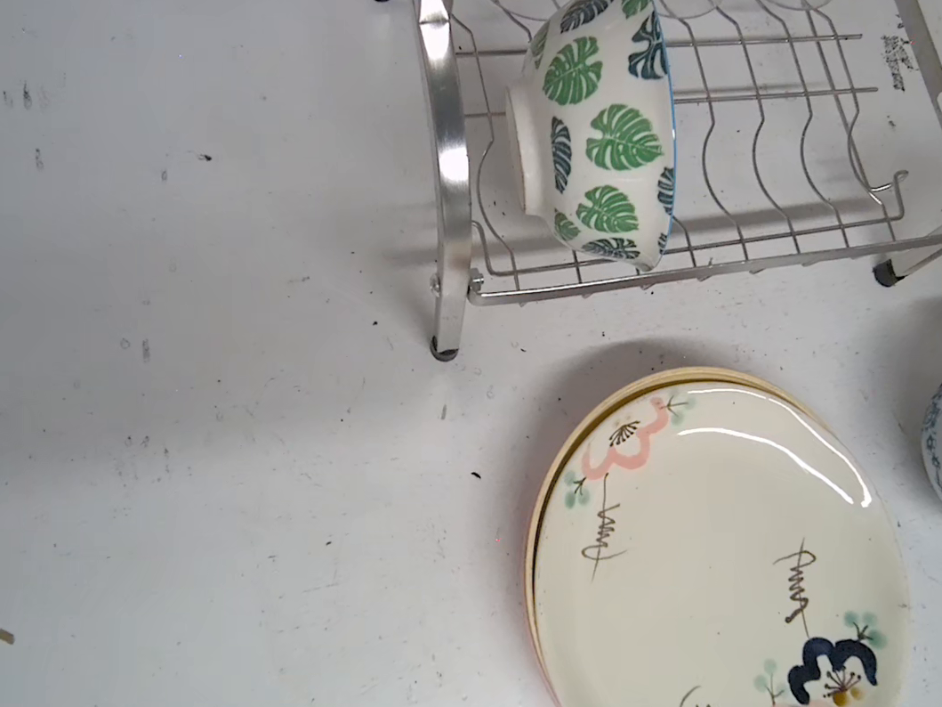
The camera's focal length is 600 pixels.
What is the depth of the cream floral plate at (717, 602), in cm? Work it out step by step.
Real size: about 19.8 cm
Opposite edges: (557, 699), (870, 485)
Apparent size = sqrt((870 - 557)^2 + (699 - 485)^2) = 379 px
Distance from the camera = focal length * real size / apparent size = 600 * 19.8 / 379 = 31.3 cm
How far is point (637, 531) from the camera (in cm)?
31.7
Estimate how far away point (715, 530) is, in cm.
32.5
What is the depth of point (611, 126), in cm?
22.9
